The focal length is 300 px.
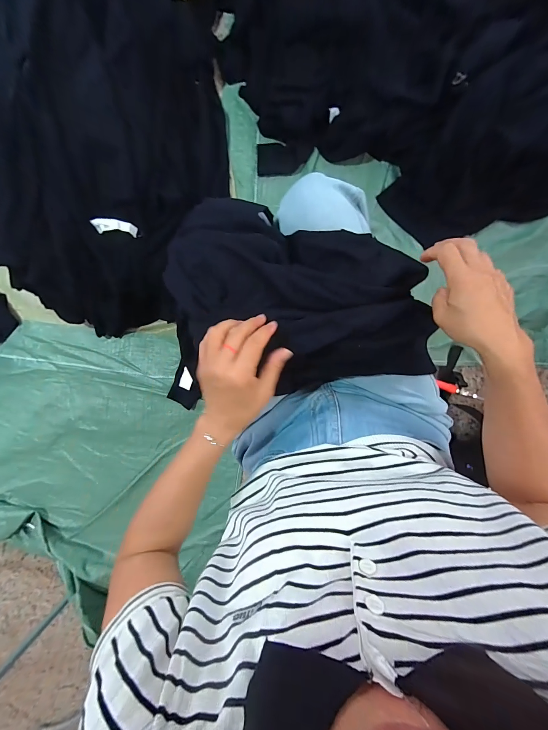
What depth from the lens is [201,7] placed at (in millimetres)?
739

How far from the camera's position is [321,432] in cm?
39.1

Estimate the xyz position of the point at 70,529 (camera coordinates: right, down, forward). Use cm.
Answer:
(-64.6, 52.5, 94.8)

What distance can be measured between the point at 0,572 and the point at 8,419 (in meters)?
0.53

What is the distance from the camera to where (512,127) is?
567 mm

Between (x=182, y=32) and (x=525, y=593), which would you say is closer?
(x=525, y=593)

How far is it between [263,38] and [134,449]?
3.682ft

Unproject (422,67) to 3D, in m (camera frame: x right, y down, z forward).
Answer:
(0.293, -0.585, 0.585)

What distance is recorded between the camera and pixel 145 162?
62.5 centimetres

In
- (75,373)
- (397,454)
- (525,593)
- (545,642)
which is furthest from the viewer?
(75,373)

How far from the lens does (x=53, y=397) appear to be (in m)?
0.90

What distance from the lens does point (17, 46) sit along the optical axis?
19.61 inches

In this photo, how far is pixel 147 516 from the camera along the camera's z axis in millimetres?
358

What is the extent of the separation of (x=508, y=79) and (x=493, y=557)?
79.1 cm

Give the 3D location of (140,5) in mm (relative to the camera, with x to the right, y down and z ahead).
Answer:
(-256, -688, 570)

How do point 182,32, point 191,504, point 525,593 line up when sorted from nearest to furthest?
point 525,593 < point 191,504 < point 182,32

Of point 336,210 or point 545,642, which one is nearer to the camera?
point 545,642

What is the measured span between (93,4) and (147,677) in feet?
3.10

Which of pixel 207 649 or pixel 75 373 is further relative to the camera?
pixel 75 373

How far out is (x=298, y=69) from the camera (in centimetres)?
69.9

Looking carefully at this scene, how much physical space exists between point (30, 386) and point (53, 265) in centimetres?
47.4

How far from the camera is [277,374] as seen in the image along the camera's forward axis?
14.29 inches

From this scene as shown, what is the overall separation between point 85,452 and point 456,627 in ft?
3.35
